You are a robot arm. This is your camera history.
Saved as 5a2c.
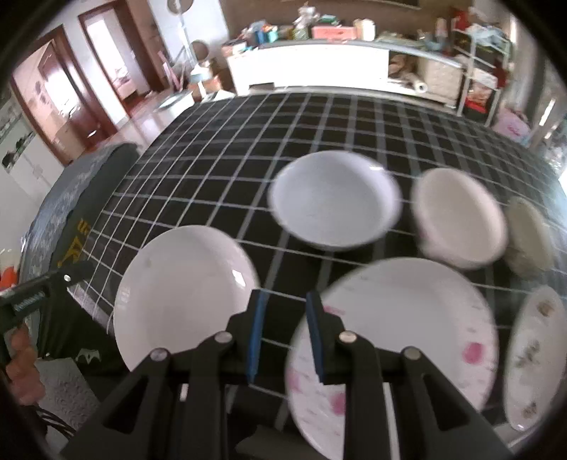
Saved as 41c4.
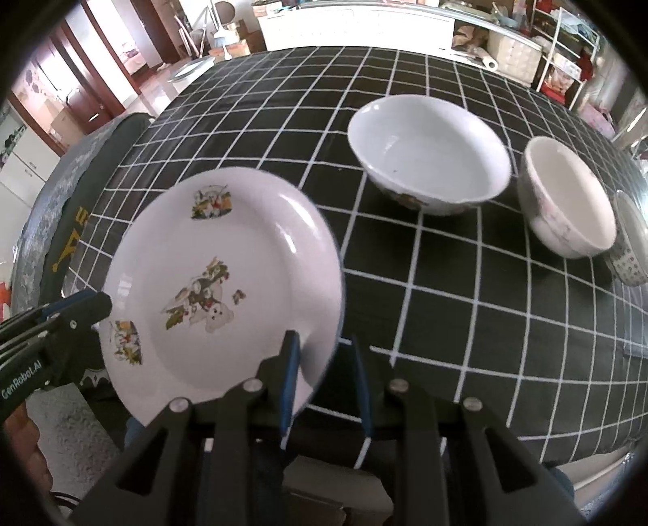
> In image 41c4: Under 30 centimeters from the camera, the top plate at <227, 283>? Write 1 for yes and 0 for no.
1
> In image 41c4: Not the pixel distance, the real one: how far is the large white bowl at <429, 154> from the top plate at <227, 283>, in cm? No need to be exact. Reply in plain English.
It's about 17 centimeters.
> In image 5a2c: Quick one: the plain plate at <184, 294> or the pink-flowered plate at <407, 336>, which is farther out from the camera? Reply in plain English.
The plain plate, I'd say.
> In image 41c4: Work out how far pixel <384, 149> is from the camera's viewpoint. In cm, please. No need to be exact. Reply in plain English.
Estimated at 16 centimeters.
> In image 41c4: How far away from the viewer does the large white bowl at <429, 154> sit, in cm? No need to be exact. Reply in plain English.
It's about 16 centimeters away.
